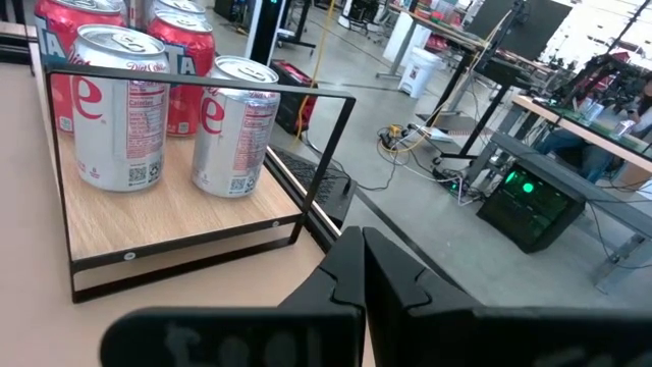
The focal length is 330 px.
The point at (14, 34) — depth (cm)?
That's 53.2 centimetres.
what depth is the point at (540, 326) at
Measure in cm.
Roughly 3.4 centimetres.
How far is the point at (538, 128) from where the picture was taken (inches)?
Its depth is about 101.7 inches.
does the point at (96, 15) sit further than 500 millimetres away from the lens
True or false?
false
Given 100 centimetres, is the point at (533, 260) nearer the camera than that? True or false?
false
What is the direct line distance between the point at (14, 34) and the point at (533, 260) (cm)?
I'd say 292.8 centimetres.
